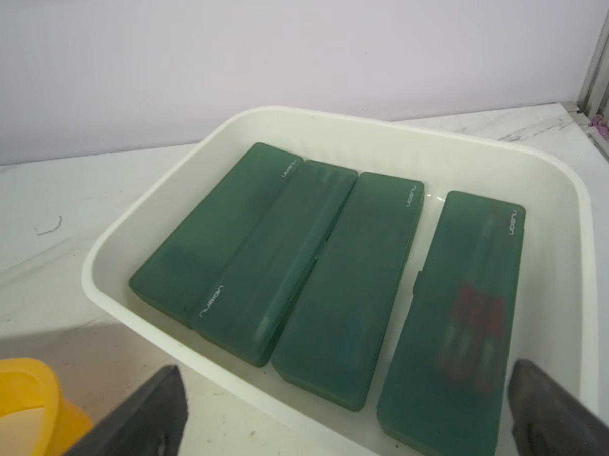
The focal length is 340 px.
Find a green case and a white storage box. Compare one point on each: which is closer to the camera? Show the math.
Green case: pixel (328, 347), depth ~ 24.3 cm
White storage box: pixel (503, 171), depth ~ 30.6 cm
Depths: 24.3 < 30.6
Closer to the camera: green case
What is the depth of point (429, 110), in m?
0.49
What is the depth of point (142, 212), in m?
0.31
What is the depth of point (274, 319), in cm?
26.1
